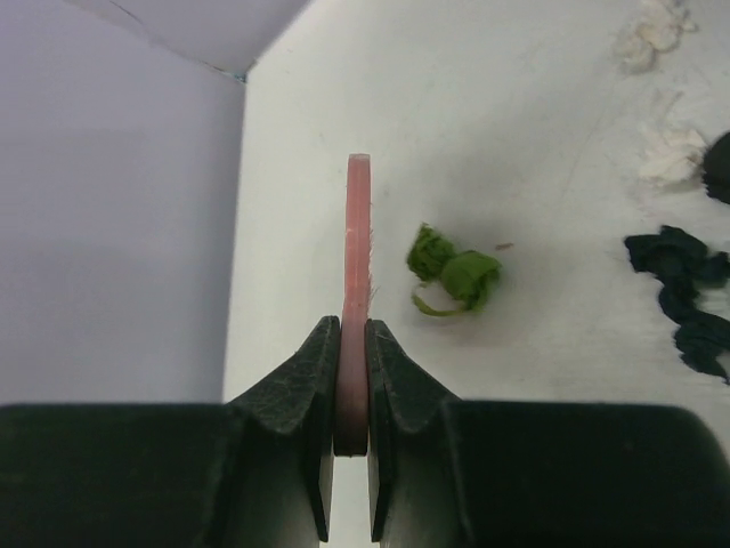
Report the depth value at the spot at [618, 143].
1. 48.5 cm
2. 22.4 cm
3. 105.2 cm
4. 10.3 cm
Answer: 2
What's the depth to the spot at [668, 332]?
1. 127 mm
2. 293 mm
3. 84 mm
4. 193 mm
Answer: 4
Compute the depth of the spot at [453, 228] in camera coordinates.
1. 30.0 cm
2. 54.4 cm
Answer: 1
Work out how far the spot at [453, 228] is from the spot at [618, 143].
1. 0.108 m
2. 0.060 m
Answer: 1
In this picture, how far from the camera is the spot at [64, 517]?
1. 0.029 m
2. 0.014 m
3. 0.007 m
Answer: 1
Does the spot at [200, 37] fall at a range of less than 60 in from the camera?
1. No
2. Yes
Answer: 2
